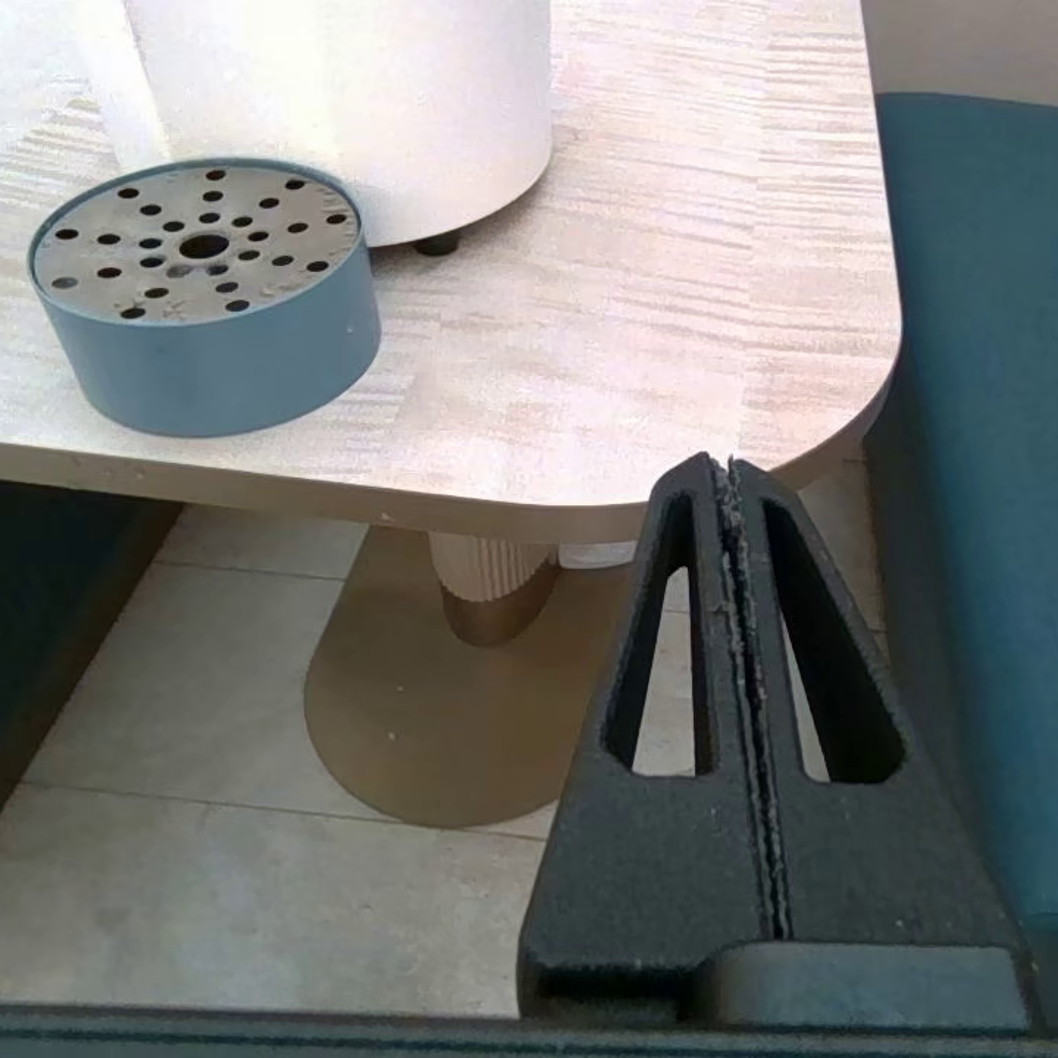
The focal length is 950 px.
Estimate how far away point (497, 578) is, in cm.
106.5
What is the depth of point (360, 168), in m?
0.425
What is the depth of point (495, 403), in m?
0.425
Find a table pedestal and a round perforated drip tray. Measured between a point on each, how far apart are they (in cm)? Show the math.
Table pedestal: at (448, 688), depth: about 112.0 cm
Round perforated drip tray: at (200, 276), depth: about 36.7 cm
Gap across the image: about 28.7 cm
Depth gap = 112.0 - 36.7 = 75.3 cm
Total distance = sqrt(gap across the image^2 + depth gap^2) = sqrt(28.7^2 + 75.3^2) = 80.6 cm
